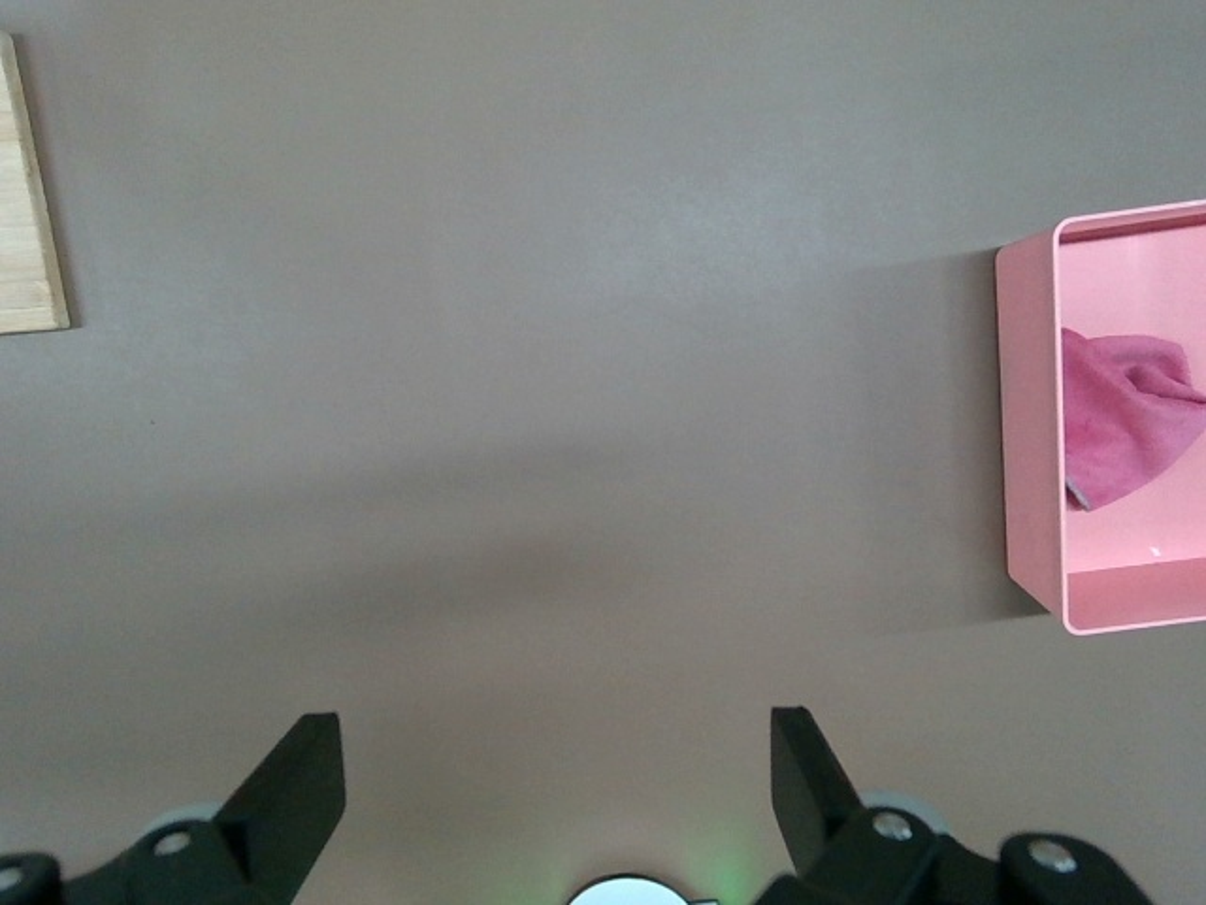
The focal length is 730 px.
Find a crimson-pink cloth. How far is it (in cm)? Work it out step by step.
Pixel: (1133, 404)
Edge pixels: (1134, 336), (1134, 489)
Span in the image = 489 - 336 = 153 px
Real span: about 13.1 cm
Depth = focal length * real span / span in the image = 730 * 13.1 / 153 = 62.5 cm
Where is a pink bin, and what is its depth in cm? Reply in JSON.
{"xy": [1116, 566], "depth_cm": 66.0}
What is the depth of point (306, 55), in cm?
59.6
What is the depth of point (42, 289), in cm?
61.3
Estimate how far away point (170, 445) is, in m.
0.650
